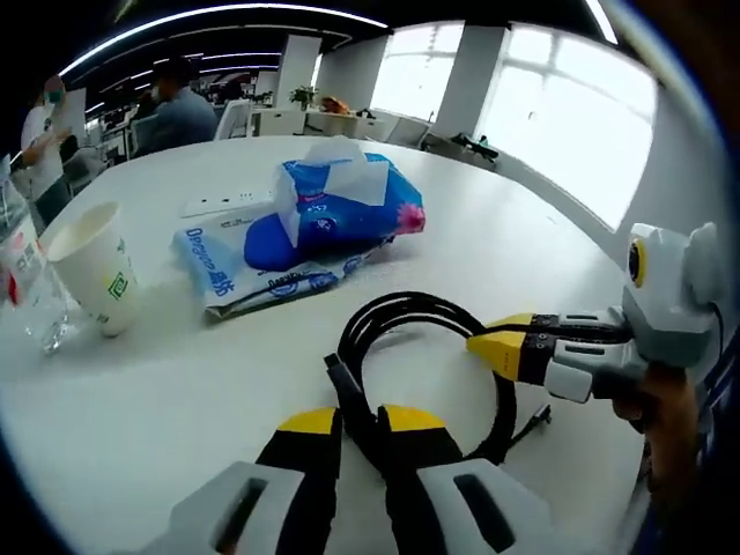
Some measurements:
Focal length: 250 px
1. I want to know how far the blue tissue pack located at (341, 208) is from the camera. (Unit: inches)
7.5 inches.
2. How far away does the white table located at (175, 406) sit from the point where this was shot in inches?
4.0 inches.
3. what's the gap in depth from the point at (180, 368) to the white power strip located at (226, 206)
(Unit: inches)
5.8 inches.
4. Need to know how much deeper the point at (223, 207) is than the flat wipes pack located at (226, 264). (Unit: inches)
3.4 inches.
